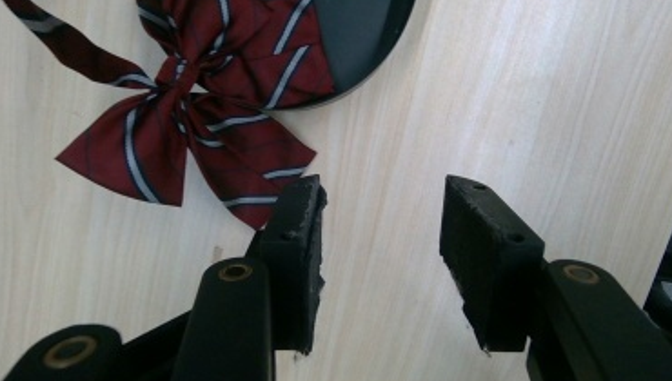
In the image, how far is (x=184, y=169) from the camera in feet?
0.690

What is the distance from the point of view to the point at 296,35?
0.753 ft

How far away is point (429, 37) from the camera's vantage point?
9.24 inches

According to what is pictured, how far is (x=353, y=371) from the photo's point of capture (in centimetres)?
27.8

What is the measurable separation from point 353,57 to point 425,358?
20.8cm

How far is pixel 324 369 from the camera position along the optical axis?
11.00 inches

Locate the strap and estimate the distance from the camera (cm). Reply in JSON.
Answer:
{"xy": [49, 28], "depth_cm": 12.2}

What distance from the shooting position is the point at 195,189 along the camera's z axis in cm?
26.1

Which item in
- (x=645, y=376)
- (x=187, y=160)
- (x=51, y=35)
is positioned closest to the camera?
(x=645, y=376)

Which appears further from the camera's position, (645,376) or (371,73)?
(371,73)

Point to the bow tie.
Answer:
(186, 117)

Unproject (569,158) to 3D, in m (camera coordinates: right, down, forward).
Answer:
(0.148, -0.020, 0.243)

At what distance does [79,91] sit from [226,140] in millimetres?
111

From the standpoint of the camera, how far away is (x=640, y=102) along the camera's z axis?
235 mm

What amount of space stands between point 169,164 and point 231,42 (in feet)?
0.240

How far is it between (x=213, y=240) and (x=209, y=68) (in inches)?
4.51

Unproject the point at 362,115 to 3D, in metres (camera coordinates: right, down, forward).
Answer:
(0.017, -0.047, 0.246)

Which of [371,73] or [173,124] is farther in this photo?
[371,73]

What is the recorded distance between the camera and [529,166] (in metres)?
0.245
